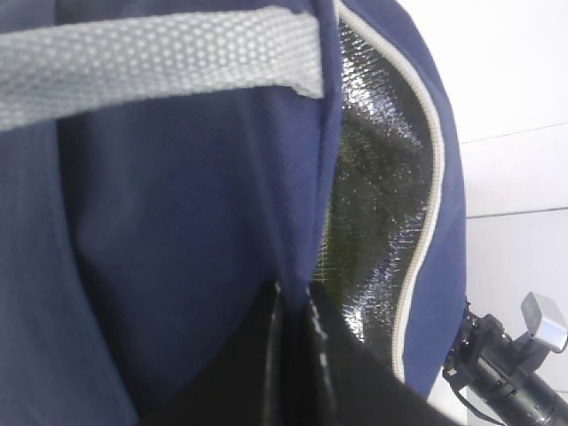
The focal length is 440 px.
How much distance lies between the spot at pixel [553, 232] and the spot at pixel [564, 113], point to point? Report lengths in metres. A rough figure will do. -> Just about 0.30 m.
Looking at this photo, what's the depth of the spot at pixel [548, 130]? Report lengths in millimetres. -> 824 mm, roughly.
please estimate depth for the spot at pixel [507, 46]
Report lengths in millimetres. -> Maybe 692 mm.
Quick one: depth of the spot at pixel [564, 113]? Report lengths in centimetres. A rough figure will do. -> Approximately 78 cm.
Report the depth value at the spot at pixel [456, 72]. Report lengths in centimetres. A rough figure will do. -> Roughly 76 cm from the viewpoint.
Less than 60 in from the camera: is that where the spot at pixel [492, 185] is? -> Yes.
